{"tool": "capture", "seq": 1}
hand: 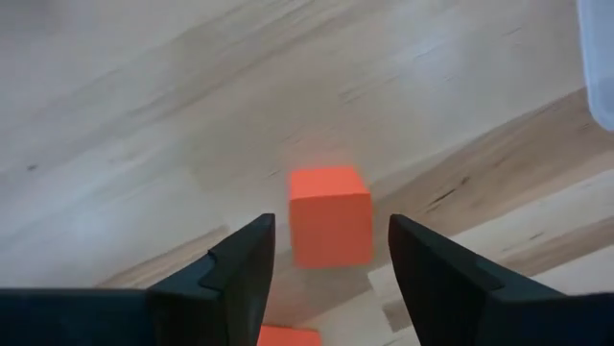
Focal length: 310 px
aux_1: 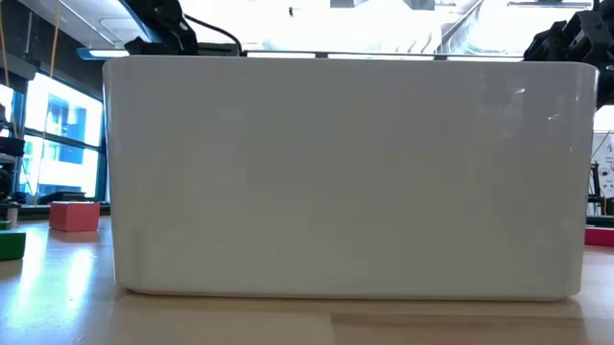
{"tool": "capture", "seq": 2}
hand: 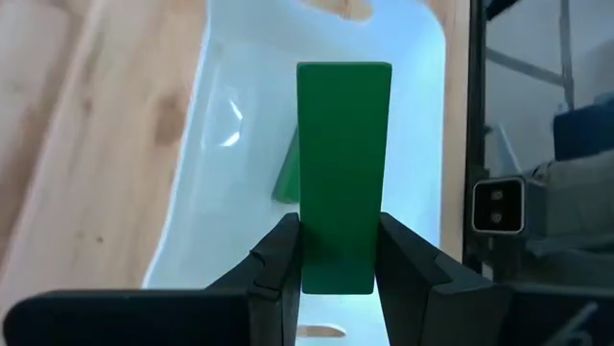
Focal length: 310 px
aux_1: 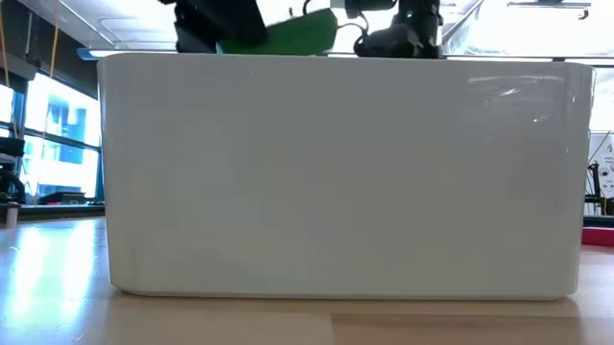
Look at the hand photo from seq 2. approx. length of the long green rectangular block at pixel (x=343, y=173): 7.0 cm.
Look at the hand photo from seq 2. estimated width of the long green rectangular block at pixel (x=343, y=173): 2.3 cm.
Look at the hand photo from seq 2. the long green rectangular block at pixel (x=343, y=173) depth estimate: 8.9 cm.
